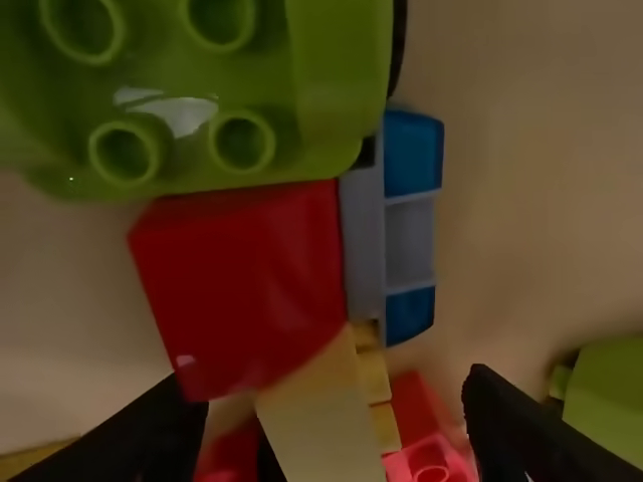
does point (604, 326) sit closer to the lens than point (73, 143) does No.
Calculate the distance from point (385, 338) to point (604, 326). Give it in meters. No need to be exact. 0.07
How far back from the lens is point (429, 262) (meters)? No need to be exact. 0.08
